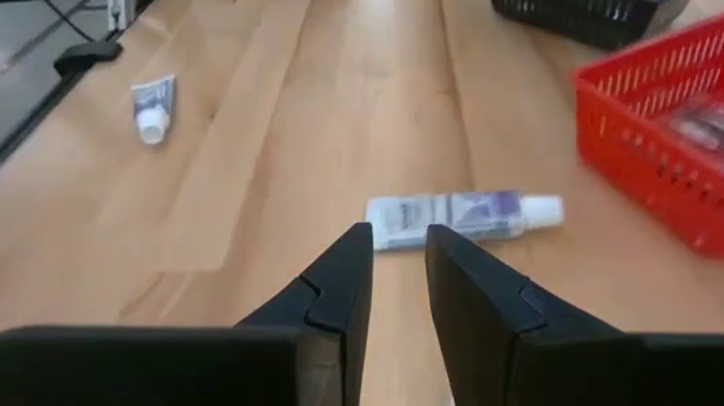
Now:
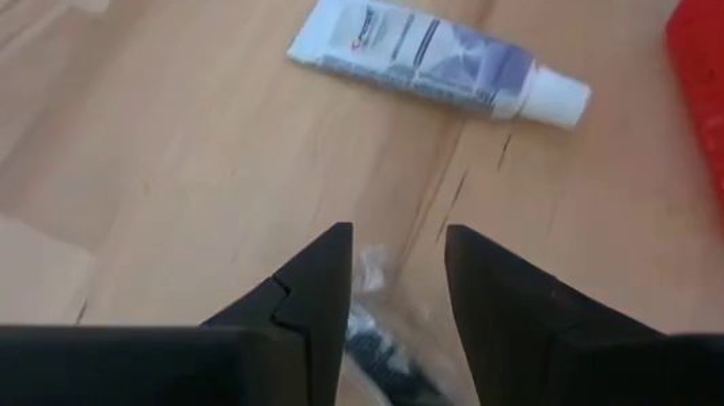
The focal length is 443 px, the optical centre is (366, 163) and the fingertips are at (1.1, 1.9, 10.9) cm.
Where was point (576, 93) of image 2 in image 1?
[553, 202]
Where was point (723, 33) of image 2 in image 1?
[616, 148]
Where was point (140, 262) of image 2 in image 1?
out of view
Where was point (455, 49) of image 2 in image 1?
[469, 205]
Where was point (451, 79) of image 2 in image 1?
[475, 222]
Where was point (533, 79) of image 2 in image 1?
[523, 204]
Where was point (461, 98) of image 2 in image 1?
[486, 232]
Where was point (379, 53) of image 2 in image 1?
[423, 225]
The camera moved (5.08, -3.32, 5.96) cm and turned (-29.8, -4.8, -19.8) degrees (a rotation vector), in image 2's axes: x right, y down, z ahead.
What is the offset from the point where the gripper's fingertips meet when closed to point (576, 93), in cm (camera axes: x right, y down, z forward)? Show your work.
Match in image 1: (553, 202)
Lens distortion: small
Corrected for the turn = (553, 202) rotated by (29.8, 4.8, 19.8) degrees = (625, 39)
Parallax in y = 39 - 93 = -54 px
Pixels from centre = 39 - 163 = -124 px
Depth = (focal length * move down - pixels from centre * move ahead) / parallax = (443 * (-3.32) - (-124) * 5.96) / (-54) = (-1470.76 - (-739.04)) / (-54) = -731.72 / (-54) = 13.6 cm
Right of the camera = (x - centre x) * depth / focal length = (576 - 366) * 13.6 / 443 = 6.4 cm
Down from the camera = (y - centre y) * depth / focal length = (93 - 163) * 13.6 / 443 = -2.1 cm
From the fingertips = (right, down, depth) - fingertips = (6.4, -2.1, 13.6) - (1.1, 1.9, 10.9) = (5.3, -4.0, 2.7) cm
Between the fingers? no
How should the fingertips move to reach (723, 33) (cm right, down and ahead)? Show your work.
Match in image 1: (616, 148)
Lens distortion: small, but the point shifts too little to triangulate reliably
Depth: about 13.6 cm
Right of the camera: about 11.1 cm
Down from the camera: about -4.1 cm
From the fingertips = (right, down, depth) - fingertips = (11.1, -4.1, 13.6) - (1.1, 1.9, 10.9) = (10.0, -6.0, 2.7) cm
Between the fingers? no
